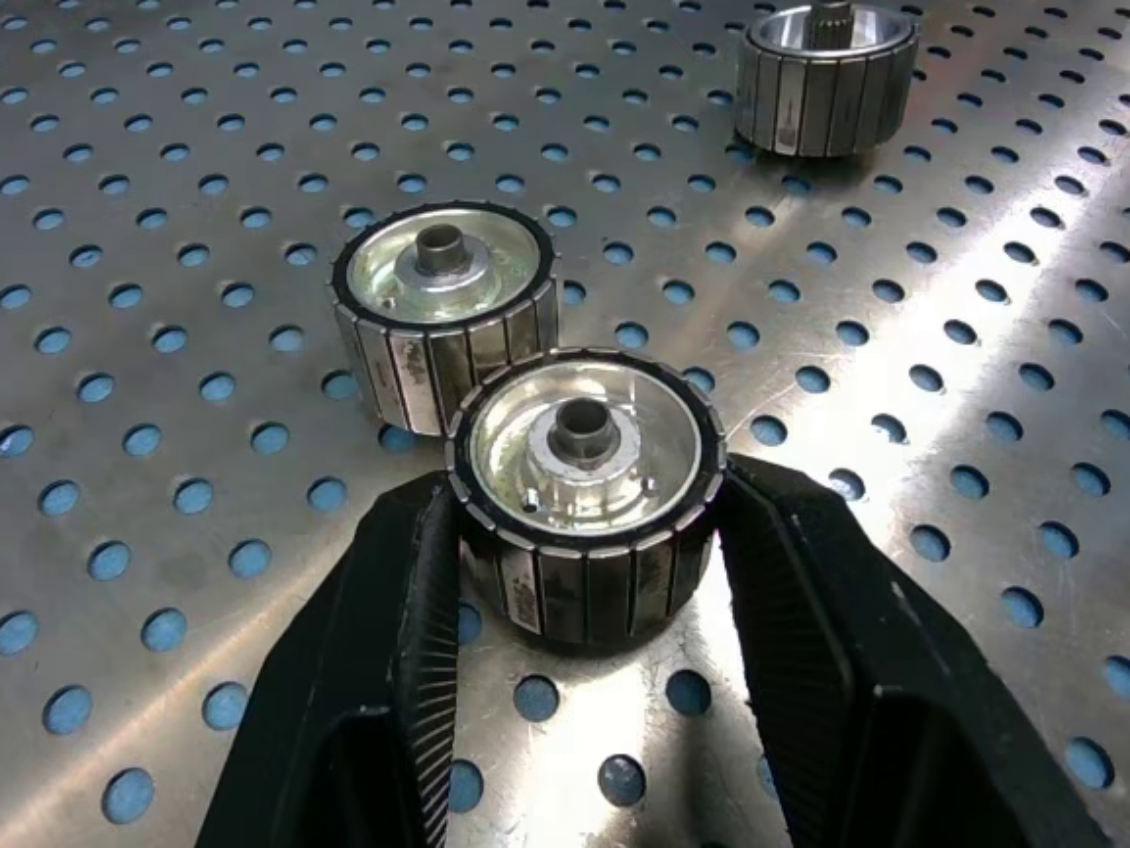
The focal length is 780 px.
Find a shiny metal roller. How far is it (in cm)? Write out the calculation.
Position in the image: (821, 65)
Endpoints: (739, 62), (906, 92)
Span in pixels = √((906 − 739)² + (92 − 62)²) = 170 px
True span ≈ 3.7 cm
Distance from the camera = focal length × true span / span in pixels = 780 × 3.7 / 170 = 17.0 cm
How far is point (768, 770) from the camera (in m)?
0.09
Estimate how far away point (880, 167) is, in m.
0.18
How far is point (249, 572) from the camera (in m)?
0.12
